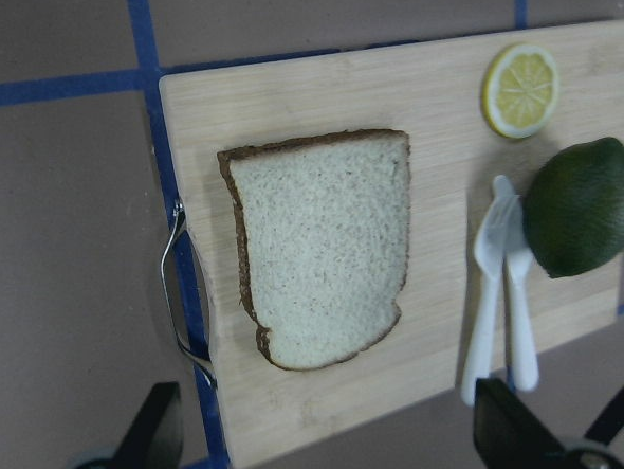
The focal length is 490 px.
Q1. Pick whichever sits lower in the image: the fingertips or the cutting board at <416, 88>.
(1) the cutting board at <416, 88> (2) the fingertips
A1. 2

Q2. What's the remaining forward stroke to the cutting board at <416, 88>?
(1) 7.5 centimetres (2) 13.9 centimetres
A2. 2

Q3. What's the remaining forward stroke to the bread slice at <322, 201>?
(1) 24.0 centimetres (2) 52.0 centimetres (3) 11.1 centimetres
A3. 3

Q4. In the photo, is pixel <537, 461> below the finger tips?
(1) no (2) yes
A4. 2

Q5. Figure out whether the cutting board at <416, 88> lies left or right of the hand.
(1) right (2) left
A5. 1

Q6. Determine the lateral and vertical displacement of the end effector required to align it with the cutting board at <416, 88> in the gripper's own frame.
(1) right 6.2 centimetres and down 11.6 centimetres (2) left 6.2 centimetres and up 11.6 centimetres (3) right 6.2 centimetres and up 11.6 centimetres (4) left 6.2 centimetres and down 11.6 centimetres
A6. 3

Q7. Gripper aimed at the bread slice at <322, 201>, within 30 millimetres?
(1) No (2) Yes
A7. 1

